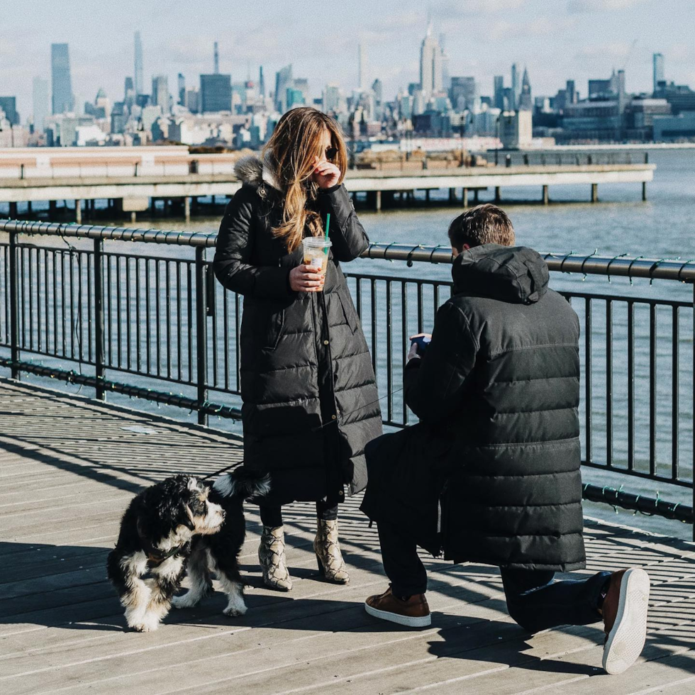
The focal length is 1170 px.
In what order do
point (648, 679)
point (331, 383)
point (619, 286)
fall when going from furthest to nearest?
point (619, 286)
point (331, 383)
point (648, 679)

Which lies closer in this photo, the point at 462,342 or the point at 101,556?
the point at 462,342

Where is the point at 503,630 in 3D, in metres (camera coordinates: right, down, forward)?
(0.54, 0.97, 4.03)

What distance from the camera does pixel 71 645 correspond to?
13.0 ft

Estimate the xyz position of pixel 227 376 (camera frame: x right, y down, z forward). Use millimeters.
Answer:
(-726, 174, 7094)

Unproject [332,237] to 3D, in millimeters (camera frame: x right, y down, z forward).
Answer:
(-58, -417, 4441)

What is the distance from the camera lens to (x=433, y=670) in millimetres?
3684

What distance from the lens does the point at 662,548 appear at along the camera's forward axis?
5.00 metres

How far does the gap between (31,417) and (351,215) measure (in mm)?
4091

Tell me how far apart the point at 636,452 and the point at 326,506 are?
858 centimetres

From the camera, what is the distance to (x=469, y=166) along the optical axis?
3022 inches

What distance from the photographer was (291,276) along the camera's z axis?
422 centimetres

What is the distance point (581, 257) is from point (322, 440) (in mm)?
1644

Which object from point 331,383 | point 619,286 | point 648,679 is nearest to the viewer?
point 648,679

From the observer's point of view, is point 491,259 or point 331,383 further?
point 331,383

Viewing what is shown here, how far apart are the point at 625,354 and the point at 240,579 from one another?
1460 cm

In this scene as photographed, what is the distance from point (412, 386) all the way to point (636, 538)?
6.31ft

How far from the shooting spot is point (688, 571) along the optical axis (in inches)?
184

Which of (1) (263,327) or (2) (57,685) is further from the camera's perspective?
(1) (263,327)

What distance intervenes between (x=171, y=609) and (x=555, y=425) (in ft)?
5.26

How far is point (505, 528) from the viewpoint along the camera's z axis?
366cm

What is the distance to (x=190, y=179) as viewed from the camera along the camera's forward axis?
56500 mm

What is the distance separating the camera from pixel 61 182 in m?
51.7
